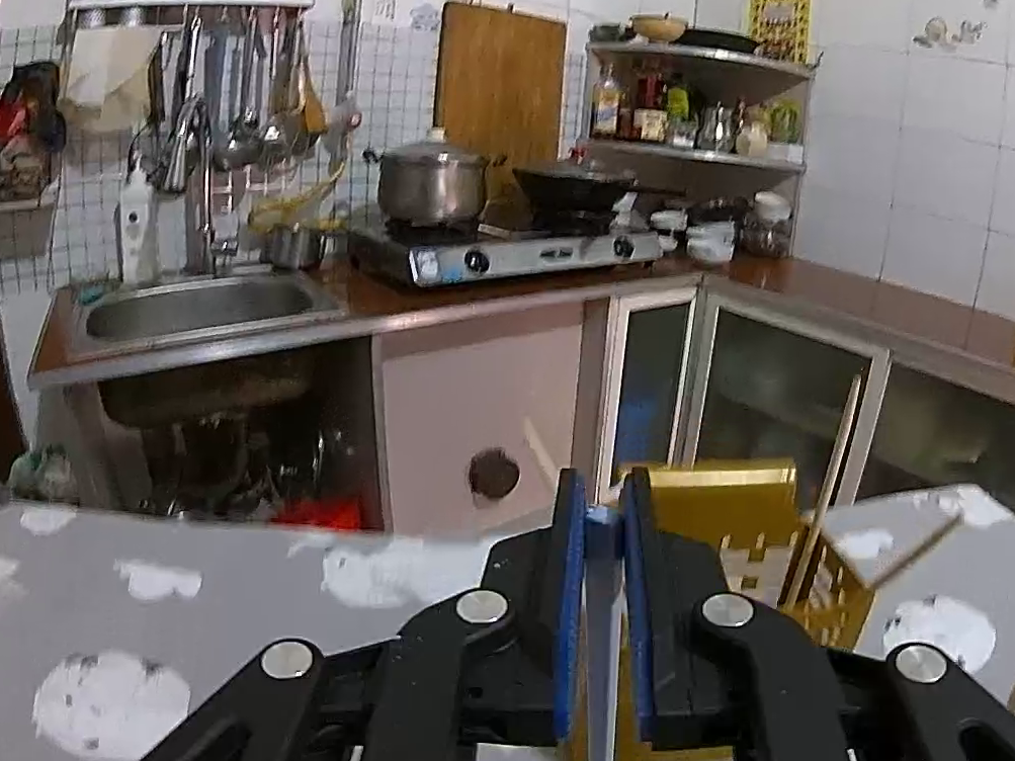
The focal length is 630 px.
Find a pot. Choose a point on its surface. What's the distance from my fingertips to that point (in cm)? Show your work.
Where the fingertips would meet: at (601, 498), depth: about 13.1 cm
Pot: at (565, 185), depth: about 149.5 cm
Ahead = object depth - fingertip depth = 149.5 - 13.1 = 136.4 cm
Right of the fingertips: about -9.0 cm
Down from the fingertips: about -39.9 cm
Straight-line distance = sqrt(ahead^2 + right^2 + down^2) = sqrt(136.4^2 + (-9.0)^2 + (-39.9)^2) = 142.4 cm
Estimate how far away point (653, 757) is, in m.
0.298
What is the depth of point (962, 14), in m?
1.475
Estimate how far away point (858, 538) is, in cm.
53.2
